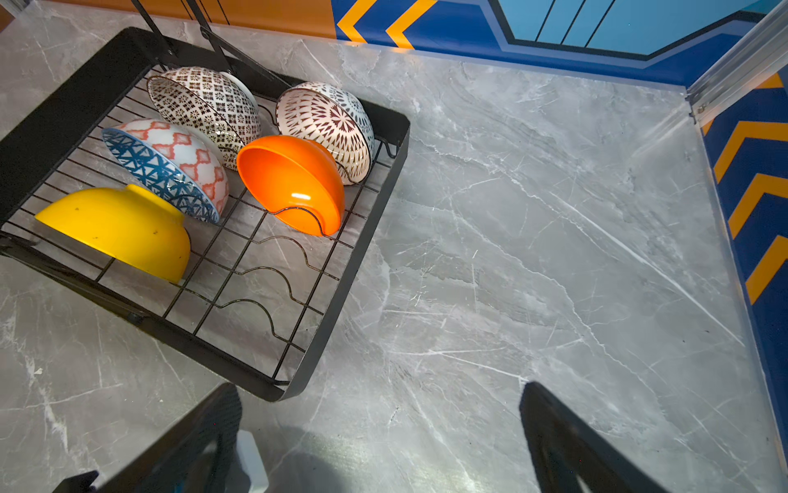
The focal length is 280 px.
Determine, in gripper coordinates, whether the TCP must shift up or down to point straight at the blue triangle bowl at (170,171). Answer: Up.
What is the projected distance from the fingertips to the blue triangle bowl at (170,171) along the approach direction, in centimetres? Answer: 18.4 cm.
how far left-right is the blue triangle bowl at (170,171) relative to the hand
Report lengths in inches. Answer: Left: 7.7 in.
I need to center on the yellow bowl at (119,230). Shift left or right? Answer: Left.
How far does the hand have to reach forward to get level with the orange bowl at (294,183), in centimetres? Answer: 22.8 cm.
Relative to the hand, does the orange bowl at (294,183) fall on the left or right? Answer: Left.
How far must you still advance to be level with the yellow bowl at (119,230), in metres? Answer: 0.143 m.
